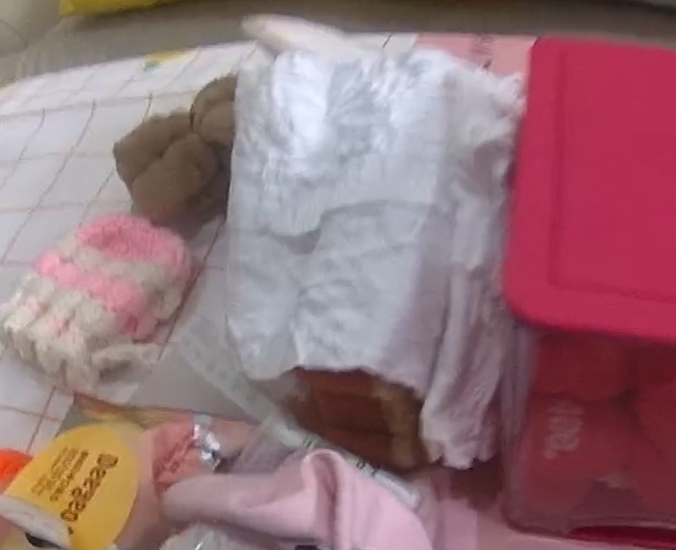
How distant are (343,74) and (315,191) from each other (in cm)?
4.5

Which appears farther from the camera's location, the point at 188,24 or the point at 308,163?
the point at 188,24

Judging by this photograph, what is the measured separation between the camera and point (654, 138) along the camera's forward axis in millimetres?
159

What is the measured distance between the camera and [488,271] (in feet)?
0.636

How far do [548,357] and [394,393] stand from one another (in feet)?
0.185

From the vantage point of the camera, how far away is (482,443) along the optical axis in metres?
0.198

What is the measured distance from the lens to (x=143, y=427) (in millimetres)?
233

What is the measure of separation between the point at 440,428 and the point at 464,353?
23 mm

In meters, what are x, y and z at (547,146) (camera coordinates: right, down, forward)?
(0.052, -0.034, 0.163)

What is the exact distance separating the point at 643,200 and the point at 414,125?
84 millimetres

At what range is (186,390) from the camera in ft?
0.923

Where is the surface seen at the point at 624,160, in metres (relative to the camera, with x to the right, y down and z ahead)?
(0.070, -0.031, 0.156)

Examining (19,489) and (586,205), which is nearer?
(586,205)

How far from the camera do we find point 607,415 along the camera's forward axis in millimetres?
159

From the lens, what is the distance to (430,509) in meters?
0.225

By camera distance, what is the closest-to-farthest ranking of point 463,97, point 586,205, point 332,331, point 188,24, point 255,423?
1. point 586,205
2. point 332,331
3. point 463,97
4. point 255,423
5. point 188,24

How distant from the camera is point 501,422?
199mm

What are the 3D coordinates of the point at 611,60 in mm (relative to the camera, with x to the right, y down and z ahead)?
(81, -68, 186)

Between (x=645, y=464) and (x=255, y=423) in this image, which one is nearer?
(x=645, y=464)

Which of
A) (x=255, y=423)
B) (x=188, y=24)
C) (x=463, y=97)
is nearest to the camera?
(x=463, y=97)

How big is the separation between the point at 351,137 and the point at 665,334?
0.126 meters

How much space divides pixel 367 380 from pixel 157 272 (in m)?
0.140

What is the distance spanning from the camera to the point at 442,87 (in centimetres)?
21.6
